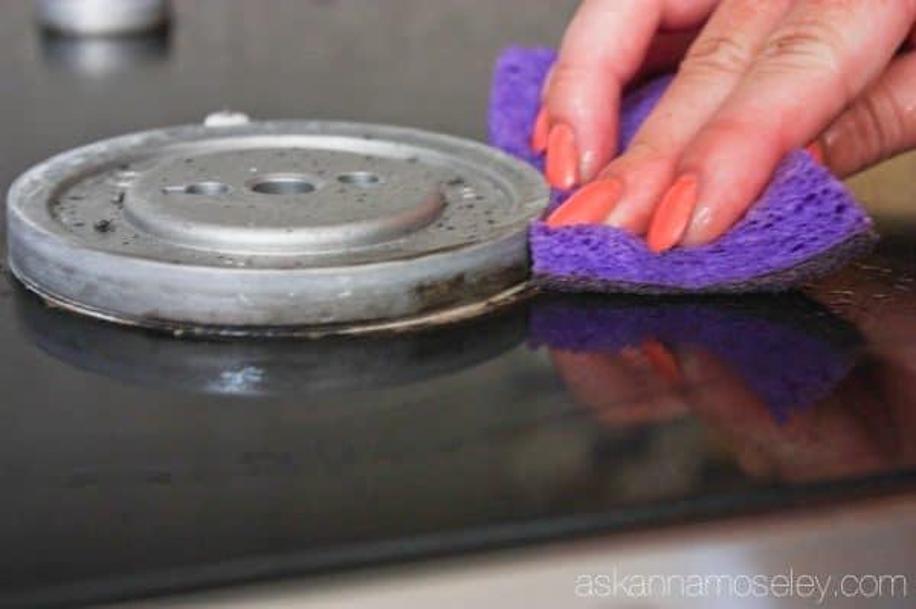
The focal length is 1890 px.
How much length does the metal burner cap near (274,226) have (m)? It measures roughly 0.105 meters.
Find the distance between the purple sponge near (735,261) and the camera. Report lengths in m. Maybe 0.373 meters.
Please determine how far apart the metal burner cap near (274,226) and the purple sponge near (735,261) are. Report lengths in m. About 0.091 meters apart.
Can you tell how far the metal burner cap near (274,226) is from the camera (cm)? It's roughly 36.4 centimeters from the lens.
